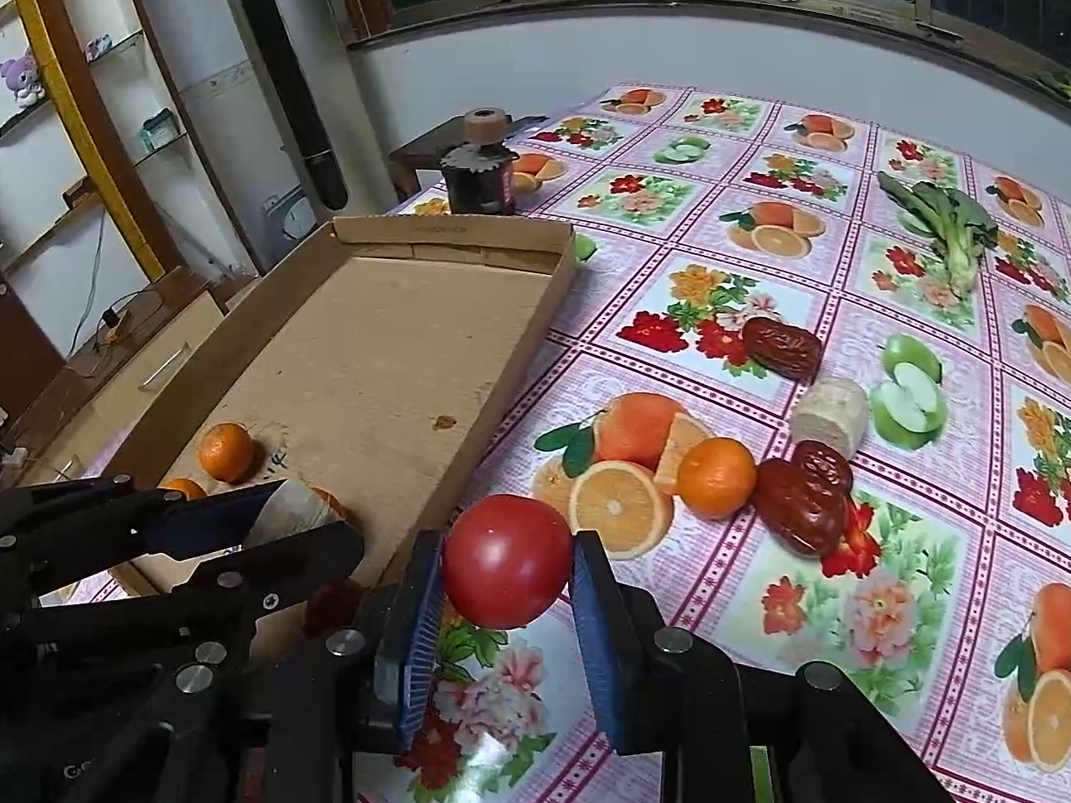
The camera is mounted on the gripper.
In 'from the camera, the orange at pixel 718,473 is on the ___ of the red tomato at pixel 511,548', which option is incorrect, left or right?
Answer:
Left.
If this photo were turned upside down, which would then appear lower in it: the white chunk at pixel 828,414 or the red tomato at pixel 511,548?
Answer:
The white chunk.
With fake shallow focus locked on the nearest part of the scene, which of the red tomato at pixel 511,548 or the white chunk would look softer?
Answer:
The white chunk.
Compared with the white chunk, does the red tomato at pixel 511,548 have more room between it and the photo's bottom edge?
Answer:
No.
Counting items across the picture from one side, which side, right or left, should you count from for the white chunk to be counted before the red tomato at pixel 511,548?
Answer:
Right.
